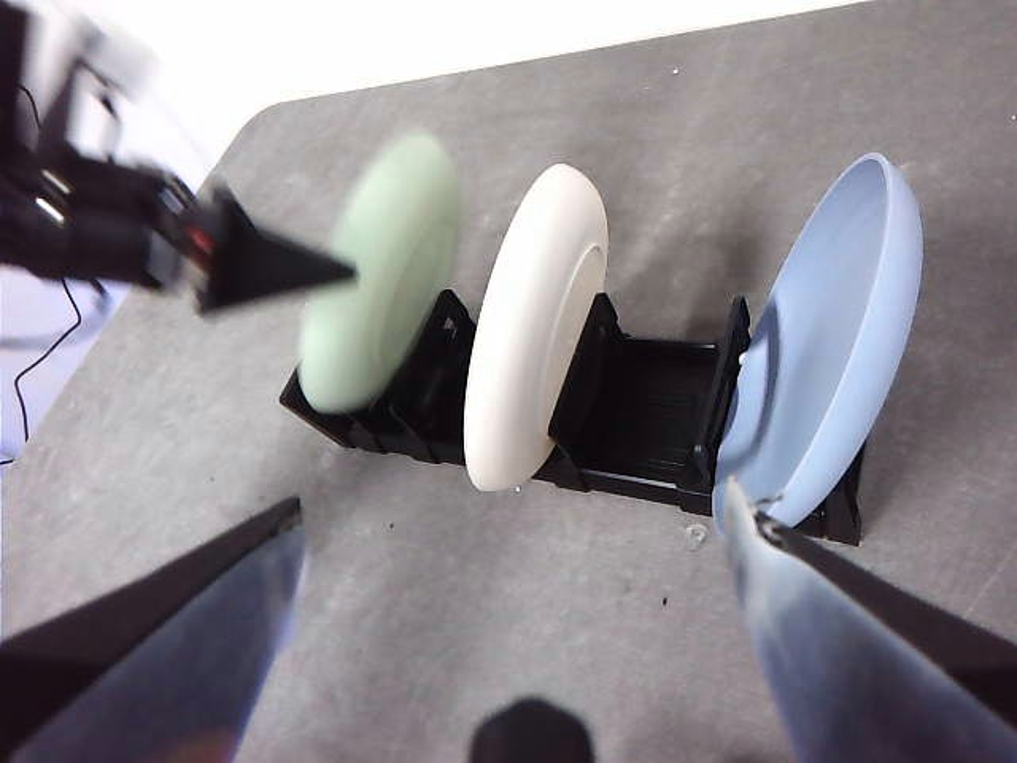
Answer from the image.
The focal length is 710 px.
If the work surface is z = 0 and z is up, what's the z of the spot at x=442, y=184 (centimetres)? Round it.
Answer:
15 cm
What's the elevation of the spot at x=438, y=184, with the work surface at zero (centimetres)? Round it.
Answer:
15 cm
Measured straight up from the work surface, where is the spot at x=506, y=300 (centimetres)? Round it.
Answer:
18 cm
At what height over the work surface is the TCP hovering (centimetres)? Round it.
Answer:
30 cm
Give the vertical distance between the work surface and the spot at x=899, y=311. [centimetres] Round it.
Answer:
16 cm
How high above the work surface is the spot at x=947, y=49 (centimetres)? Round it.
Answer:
0 cm
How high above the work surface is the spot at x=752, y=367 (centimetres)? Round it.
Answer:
2 cm
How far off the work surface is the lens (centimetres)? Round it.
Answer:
41 cm
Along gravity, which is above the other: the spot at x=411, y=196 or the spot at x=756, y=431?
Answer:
the spot at x=411, y=196
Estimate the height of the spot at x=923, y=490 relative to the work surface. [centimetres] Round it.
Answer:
0 cm
